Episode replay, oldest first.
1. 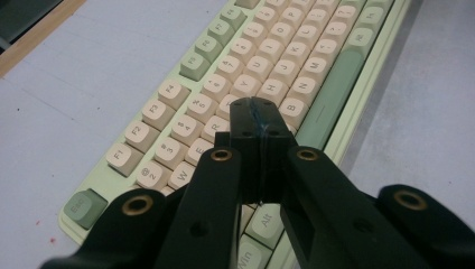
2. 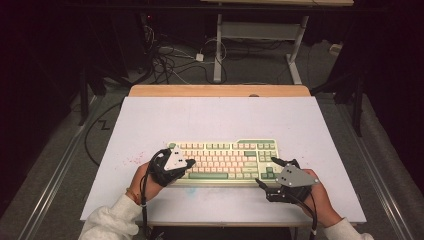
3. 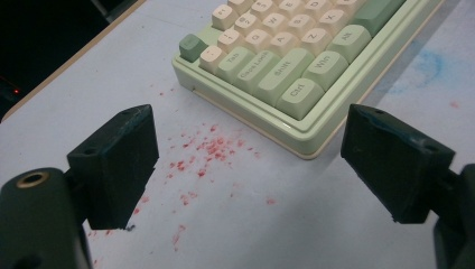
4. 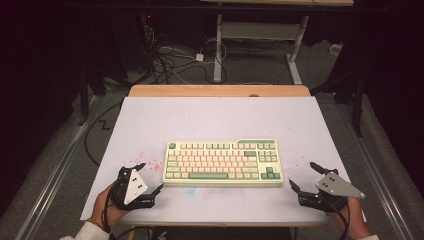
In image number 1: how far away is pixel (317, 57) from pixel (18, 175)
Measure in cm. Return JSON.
{"estimate_cm": 27.5}
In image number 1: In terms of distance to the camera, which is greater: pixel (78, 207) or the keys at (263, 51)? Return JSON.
{"estimate": "keys at (263, 51)"}
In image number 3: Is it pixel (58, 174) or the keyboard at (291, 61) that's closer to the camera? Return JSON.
{"estimate": "pixel (58, 174)"}
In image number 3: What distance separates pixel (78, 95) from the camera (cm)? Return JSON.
{"estimate_cm": 29.9}
